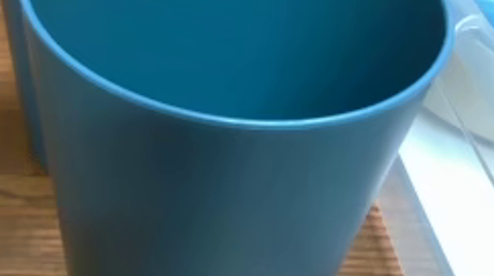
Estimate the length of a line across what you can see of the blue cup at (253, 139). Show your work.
Physical size ≈ 7.8 cm
Edge pixels: (52, 174), (415, 112)
Size in pixels = √((415 - 52)² + (174 - 112)²) = 368 px
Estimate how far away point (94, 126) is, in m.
0.12
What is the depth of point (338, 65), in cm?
19.0
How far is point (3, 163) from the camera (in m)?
0.30
